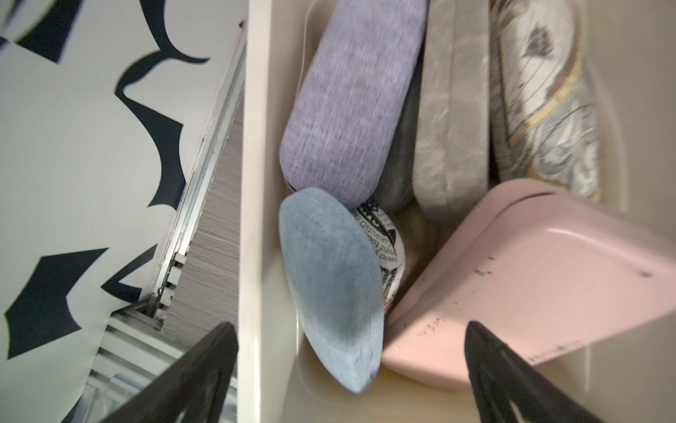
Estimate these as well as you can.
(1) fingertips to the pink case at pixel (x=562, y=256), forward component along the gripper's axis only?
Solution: Around 1.1 centimetres to go.
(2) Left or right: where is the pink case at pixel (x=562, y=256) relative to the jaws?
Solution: Right, as far as I can tell.
